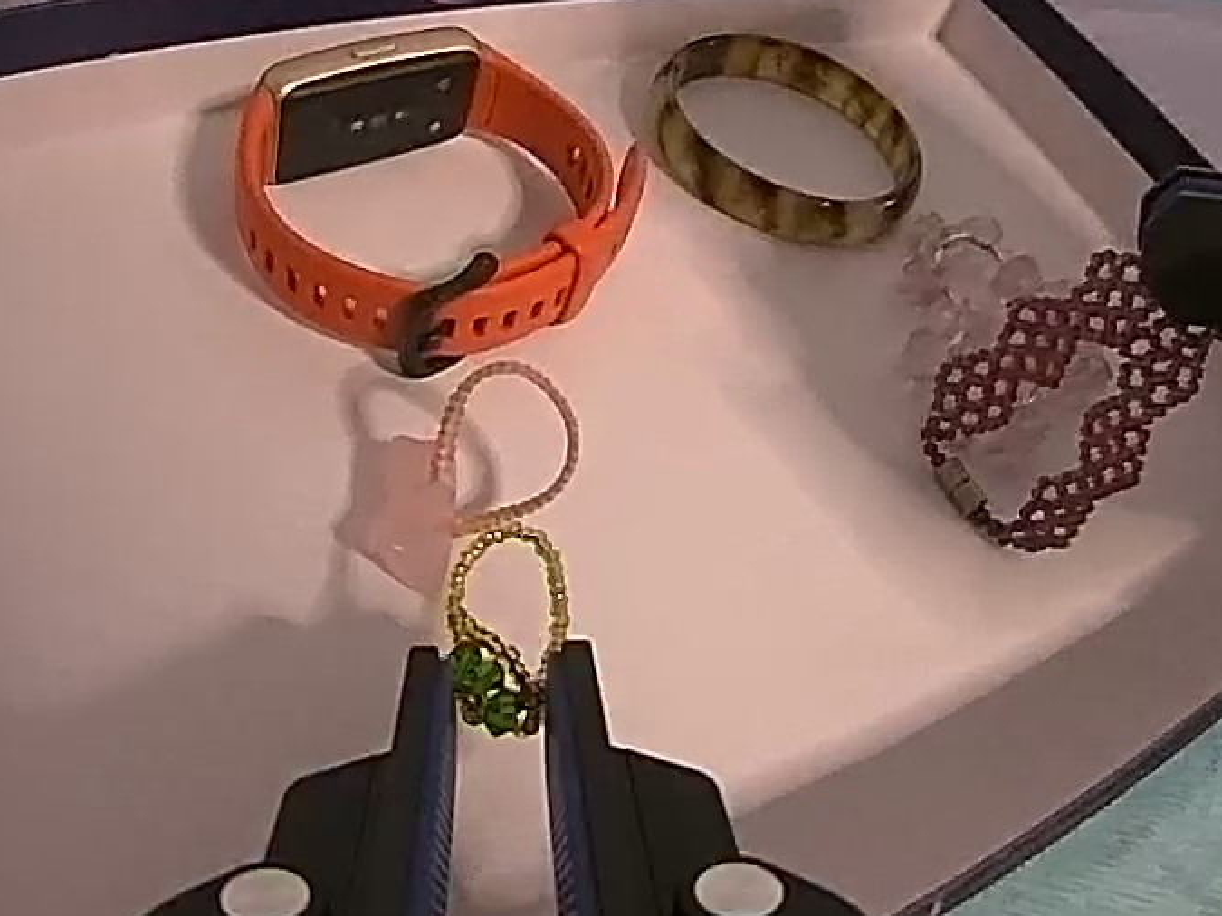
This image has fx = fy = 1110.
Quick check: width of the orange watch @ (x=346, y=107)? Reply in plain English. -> The orange watch @ (x=346, y=107) is roughly 6.7 centimetres across.
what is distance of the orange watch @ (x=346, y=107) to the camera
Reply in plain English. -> Judging by eye, the orange watch @ (x=346, y=107) is 19.2 centimetres from the camera.
